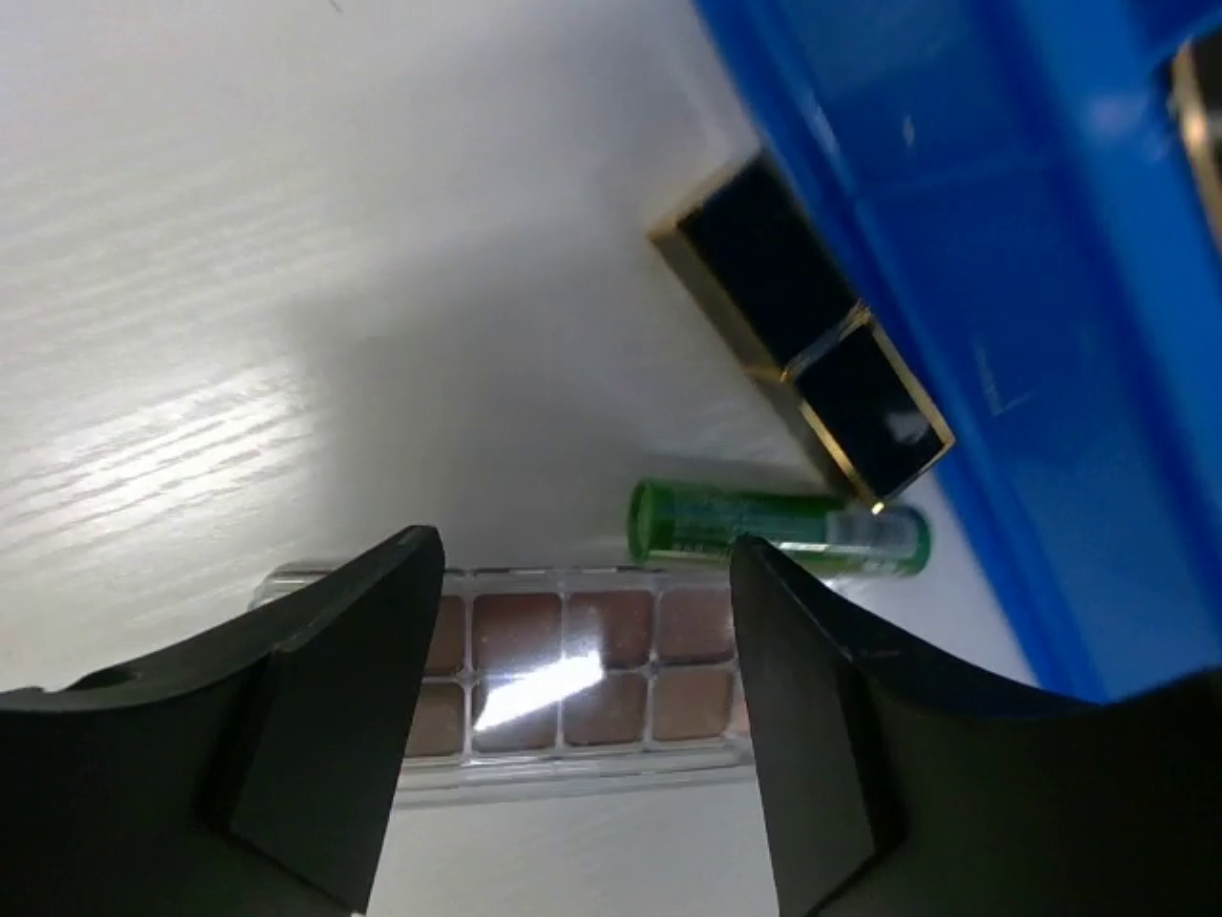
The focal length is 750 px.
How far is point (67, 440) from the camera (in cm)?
14.7
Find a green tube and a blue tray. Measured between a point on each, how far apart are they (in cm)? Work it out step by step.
Green tube: pixel (833, 535), depth ≈ 16.8 cm
Blue tray: pixel (982, 153), depth ≈ 11.5 cm
Gap in the image plane ≈ 6.5 cm
Depth gap = 16.8 − 11.5 = 5.3 cm
Straight-line distance = √(gap in the image plane² + depth gap²) = √(6.5² + 5.3²) = 8.4 cm
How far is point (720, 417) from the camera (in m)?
0.173
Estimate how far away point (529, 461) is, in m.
0.166
